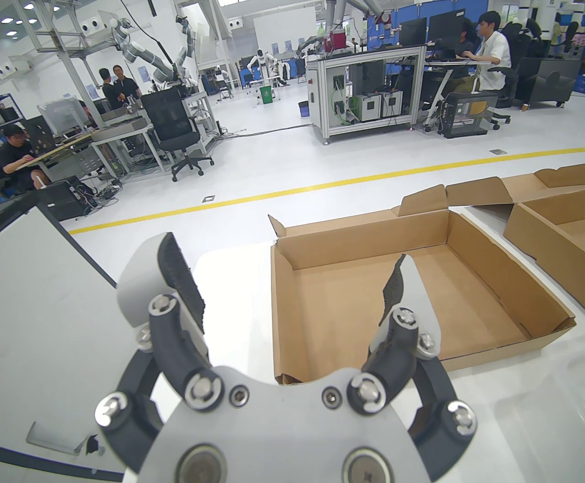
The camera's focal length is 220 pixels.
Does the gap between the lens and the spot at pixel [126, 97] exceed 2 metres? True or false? True
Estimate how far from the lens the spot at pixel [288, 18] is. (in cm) About 482.5 centimetres from the camera.
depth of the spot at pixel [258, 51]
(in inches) It's 209.9 inches away.
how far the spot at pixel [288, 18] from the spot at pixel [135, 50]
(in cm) Close to 439.6 centimetres.
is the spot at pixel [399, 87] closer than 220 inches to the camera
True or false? True
